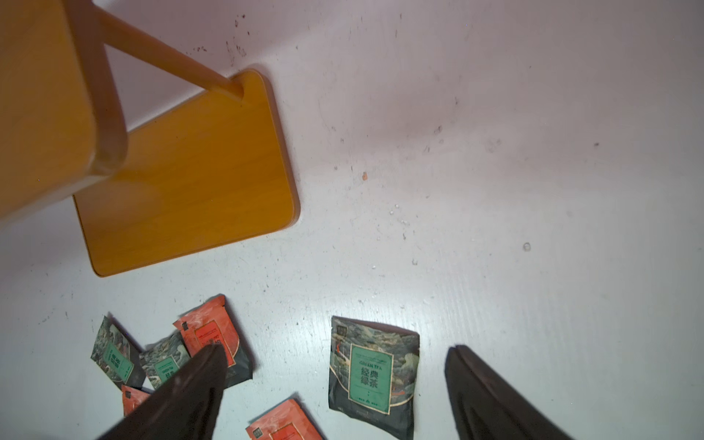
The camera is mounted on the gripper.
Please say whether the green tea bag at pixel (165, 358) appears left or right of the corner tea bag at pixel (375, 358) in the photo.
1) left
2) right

1

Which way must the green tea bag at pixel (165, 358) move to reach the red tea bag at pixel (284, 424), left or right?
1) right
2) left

1

